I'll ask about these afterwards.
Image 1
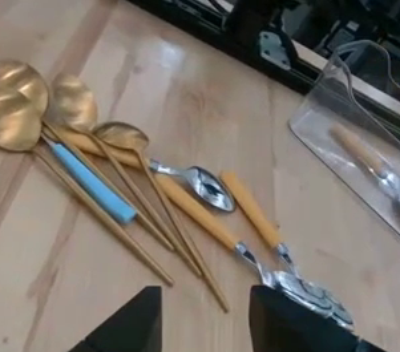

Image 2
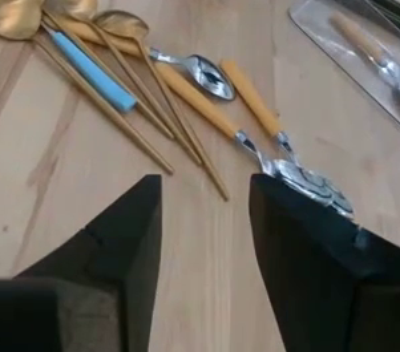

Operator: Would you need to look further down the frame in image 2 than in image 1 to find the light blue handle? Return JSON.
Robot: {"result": "no"}
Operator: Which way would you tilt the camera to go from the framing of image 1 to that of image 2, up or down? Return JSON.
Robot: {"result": "down"}
